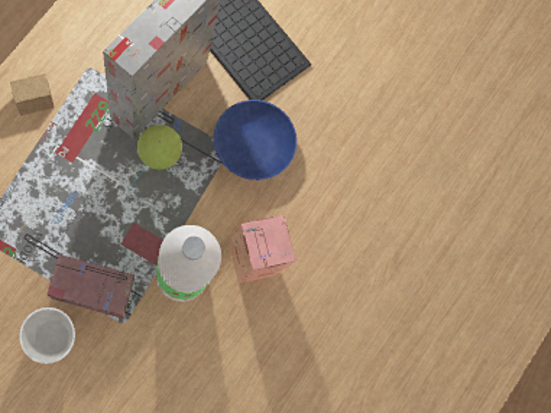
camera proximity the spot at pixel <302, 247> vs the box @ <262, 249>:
The box @ <262, 249>.
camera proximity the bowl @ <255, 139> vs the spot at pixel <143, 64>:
The spot at pixel <143, 64>.
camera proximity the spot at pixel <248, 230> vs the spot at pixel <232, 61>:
The spot at pixel <248, 230>.
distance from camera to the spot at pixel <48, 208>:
1.4m.
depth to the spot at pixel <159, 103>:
1.4m.
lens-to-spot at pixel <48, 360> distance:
1.2m.
